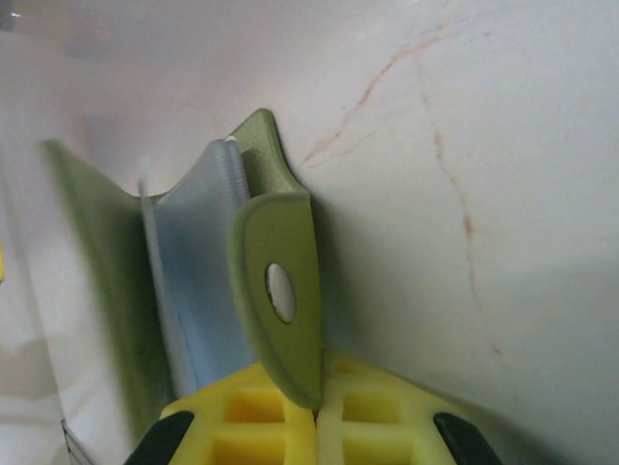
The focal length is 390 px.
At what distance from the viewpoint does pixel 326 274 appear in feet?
0.33

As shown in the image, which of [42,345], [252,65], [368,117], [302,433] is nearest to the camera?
[302,433]

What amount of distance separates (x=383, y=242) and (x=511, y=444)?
4.5 centimetres

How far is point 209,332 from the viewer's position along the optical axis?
121 mm

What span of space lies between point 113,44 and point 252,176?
12.3cm

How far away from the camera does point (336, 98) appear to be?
0.09 metres

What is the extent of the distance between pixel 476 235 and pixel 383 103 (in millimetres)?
32

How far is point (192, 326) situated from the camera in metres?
0.13

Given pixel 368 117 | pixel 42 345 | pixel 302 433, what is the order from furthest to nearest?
pixel 42 345
pixel 368 117
pixel 302 433

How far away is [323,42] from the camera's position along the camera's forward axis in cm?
8.7

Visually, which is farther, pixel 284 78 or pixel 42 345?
pixel 42 345

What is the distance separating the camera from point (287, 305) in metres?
0.08

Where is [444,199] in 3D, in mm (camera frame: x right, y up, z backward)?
(25, 6, -72)

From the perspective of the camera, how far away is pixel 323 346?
0.345 feet

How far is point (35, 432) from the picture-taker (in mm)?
578

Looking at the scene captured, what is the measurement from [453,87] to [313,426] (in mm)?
62

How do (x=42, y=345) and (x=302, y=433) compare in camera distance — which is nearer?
(x=302, y=433)

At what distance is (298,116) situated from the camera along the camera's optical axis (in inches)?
3.81

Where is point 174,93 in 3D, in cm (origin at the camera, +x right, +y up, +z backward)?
(-5.0, 5.1, -14.2)

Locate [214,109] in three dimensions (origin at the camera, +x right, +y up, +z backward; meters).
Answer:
(-0.030, 0.040, -0.124)

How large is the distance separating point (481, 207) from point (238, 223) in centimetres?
4.2

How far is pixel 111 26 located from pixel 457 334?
19.3cm

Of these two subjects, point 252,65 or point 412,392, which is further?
point 252,65
